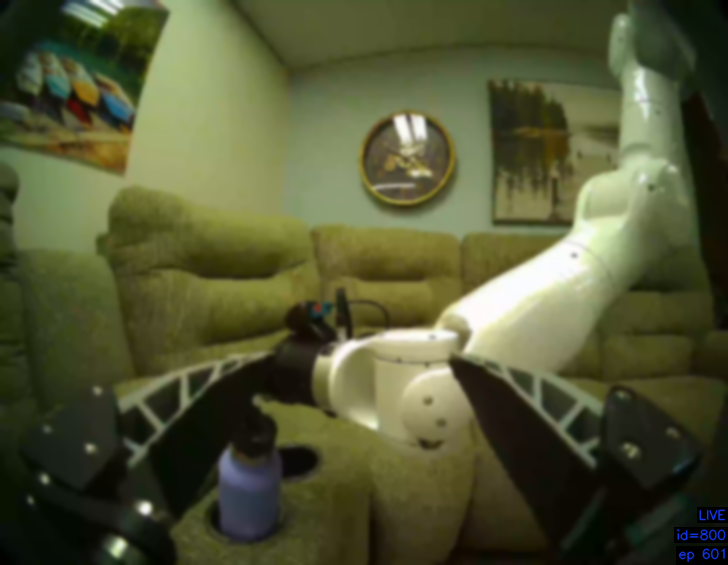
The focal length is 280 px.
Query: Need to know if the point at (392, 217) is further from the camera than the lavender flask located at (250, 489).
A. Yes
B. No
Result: A.
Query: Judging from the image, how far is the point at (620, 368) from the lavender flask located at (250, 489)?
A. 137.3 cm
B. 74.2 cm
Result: A.
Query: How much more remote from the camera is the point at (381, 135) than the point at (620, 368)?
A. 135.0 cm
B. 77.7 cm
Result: B.
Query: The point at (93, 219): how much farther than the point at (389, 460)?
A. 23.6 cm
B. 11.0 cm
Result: A.
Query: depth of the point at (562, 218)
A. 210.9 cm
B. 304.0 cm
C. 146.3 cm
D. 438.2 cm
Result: C.
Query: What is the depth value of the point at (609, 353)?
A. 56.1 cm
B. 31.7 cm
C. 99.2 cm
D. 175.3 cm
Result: C.
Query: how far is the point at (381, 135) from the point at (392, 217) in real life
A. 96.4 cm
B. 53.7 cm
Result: B.
